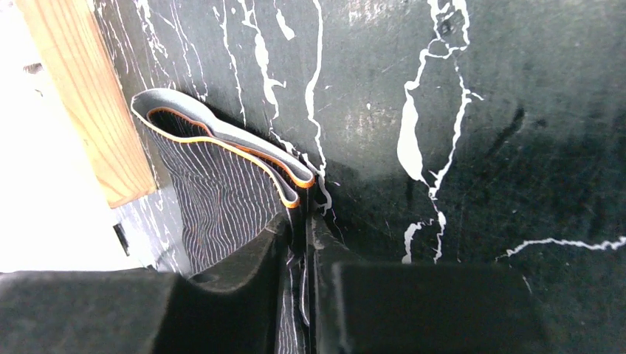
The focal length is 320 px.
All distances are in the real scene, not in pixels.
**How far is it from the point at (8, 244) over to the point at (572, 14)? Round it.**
89 cm

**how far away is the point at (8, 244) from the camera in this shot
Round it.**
64 cm

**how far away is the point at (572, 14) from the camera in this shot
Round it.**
6 cm

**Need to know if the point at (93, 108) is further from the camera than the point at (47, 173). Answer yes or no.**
No

